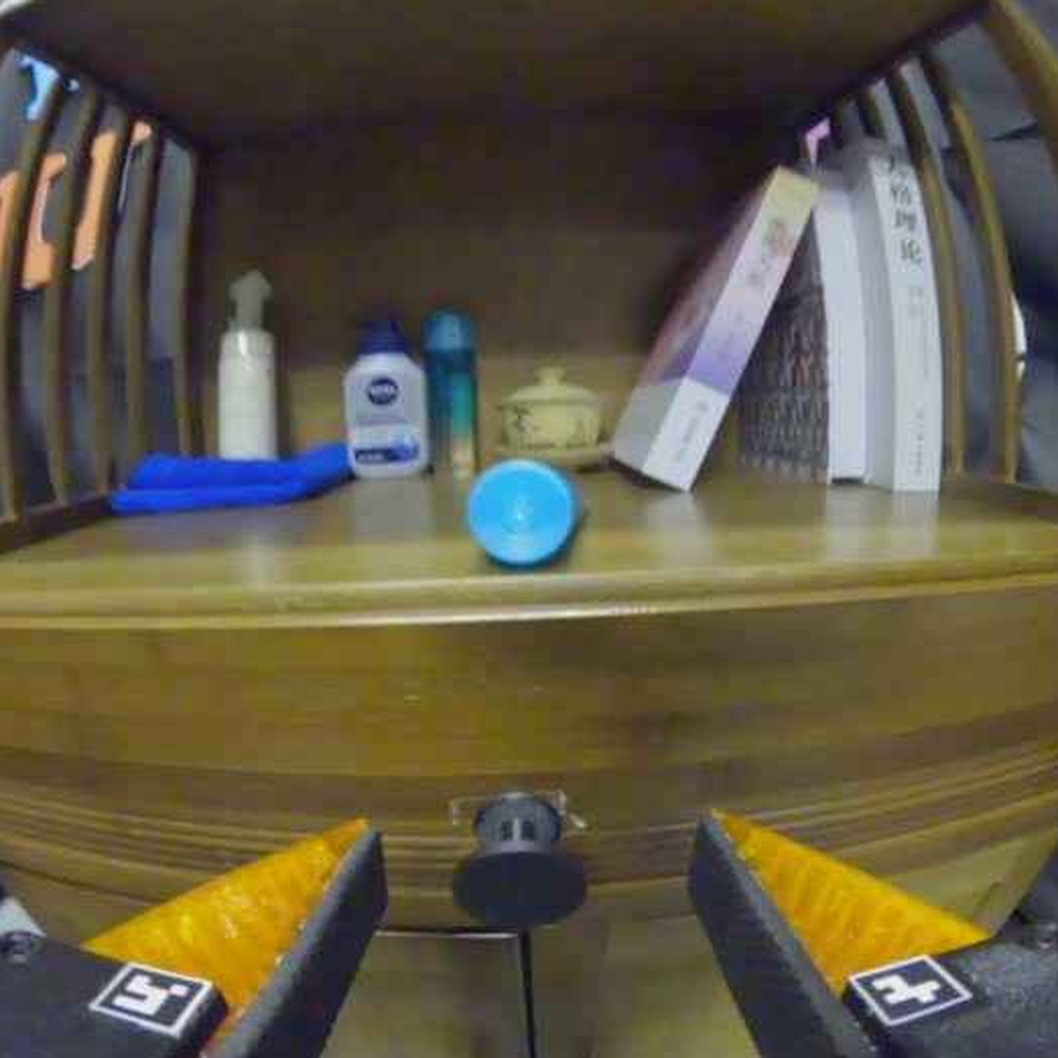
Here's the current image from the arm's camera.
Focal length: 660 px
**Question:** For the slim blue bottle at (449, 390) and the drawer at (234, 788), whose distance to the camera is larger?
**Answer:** It would be the slim blue bottle.

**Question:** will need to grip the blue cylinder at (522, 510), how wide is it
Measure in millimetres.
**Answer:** Approximately 33 millimetres.

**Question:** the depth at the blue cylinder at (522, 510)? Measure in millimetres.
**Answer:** About 189 millimetres from the camera.

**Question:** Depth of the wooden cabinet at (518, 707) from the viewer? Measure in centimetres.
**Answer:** Looks like 18.2 centimetres.

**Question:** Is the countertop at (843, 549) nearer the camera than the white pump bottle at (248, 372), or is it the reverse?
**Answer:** The countertop is the nearer one.

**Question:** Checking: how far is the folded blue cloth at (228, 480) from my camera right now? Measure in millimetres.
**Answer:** I'd estimate 361 millimetres.

